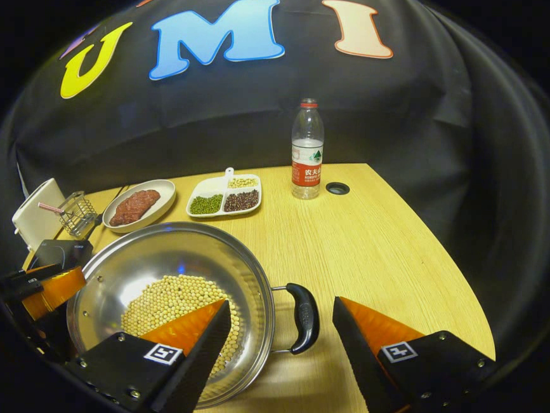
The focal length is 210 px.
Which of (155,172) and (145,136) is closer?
(145,136)

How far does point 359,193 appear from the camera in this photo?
42.3 cm

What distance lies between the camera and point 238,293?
206 millimetres

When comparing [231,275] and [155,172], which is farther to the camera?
[155,172]

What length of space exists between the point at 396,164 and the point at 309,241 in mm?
443

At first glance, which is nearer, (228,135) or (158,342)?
(158,342)

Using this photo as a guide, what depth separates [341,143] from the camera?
0.510 meters

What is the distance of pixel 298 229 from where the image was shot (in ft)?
1.104

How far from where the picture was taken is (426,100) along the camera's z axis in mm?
391

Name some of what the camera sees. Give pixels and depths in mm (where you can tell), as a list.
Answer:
- water bottle (307, 150)
- pot (170, 253): 249 mm
- cooktop (63, 250)

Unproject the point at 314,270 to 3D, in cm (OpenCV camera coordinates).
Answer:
(5.3, 9.8, 26.1)

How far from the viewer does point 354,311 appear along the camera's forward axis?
0.109m

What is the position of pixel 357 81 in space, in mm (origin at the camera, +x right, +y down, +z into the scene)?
(204, -366, 395)

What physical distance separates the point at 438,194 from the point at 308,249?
0.532m

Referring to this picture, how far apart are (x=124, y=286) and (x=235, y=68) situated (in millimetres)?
540

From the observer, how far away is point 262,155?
0.526 meters

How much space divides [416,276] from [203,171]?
560mm

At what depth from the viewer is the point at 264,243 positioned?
31.3 cm
